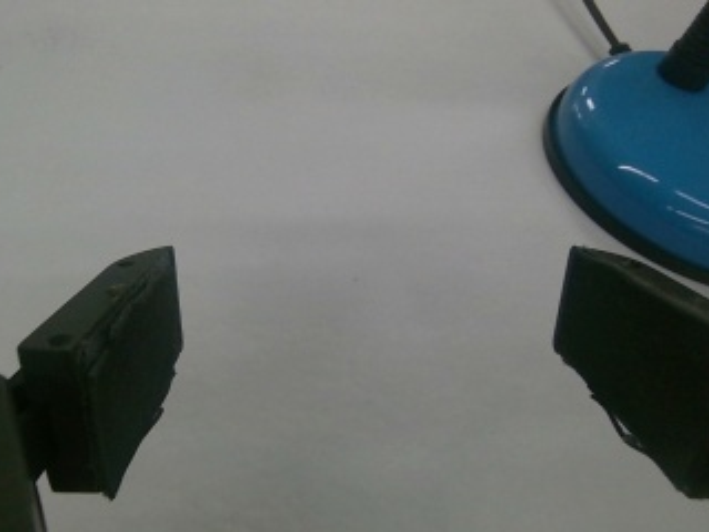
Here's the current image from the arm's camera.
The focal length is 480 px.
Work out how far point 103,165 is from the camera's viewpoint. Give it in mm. About 192 millimeters from the camera.
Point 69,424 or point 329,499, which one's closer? Point 69,424 is closer.
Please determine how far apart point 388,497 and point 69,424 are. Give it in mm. It's about 98 millimeters.
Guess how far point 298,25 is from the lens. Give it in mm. Somewhere near 273 millimeters.
